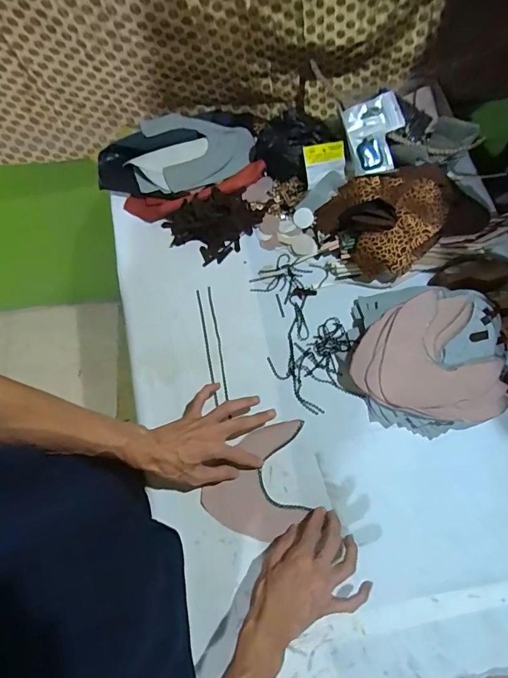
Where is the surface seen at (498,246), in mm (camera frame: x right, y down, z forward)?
(419, -159, 705)

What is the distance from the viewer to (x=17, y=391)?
395mm

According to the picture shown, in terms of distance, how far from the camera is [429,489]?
1.951 ft

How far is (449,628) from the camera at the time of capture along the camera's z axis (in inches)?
20.87

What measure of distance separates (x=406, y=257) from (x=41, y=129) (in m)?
0.76

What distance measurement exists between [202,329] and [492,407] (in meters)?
0.46

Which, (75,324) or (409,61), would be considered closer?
(409,61)

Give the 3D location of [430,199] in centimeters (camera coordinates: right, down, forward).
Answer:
(28.8, -22.7, 67.0)

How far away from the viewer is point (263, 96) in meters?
0.83

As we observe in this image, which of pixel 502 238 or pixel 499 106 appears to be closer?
pixel 502 238

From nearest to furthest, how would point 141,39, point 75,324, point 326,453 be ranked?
point 326,453 → point 141,39 → point 75,324

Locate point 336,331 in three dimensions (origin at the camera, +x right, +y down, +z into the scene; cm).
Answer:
(13.5, -1.3, 67.8)

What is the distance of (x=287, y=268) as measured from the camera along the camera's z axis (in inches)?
28.26

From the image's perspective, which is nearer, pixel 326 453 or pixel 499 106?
pixel 326 453

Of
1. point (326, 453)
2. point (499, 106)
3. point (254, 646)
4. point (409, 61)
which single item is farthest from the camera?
point (499, 106)

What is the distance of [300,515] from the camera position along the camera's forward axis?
1.892ft

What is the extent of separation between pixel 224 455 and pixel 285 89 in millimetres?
709

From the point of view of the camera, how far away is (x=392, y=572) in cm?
55.8

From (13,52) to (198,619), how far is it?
92.1 cm

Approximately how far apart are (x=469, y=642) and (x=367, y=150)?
77.3 centimetres

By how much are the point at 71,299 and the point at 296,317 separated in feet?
3.52

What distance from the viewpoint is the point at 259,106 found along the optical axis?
856mm

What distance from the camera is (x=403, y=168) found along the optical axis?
0.70 meters
